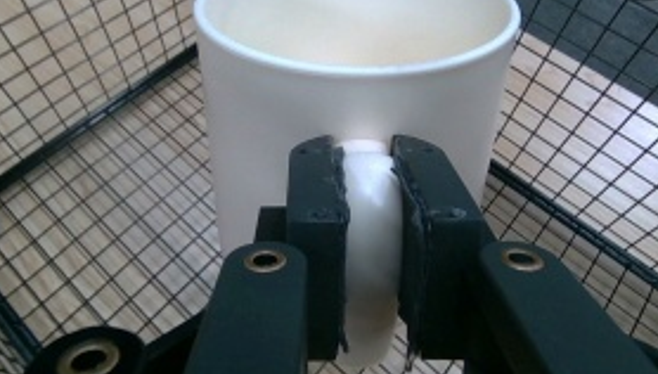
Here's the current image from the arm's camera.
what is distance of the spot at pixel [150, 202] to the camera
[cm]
24.2 cm

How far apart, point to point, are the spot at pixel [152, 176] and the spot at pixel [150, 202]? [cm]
1.4 cm

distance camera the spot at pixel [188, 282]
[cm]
22.6 cm

